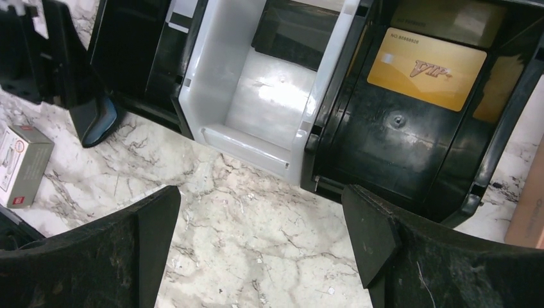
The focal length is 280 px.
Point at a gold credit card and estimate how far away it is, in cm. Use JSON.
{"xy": [425, 67], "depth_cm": 24.8}
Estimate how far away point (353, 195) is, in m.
0.134
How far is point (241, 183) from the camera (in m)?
0.315
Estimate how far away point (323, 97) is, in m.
0.210
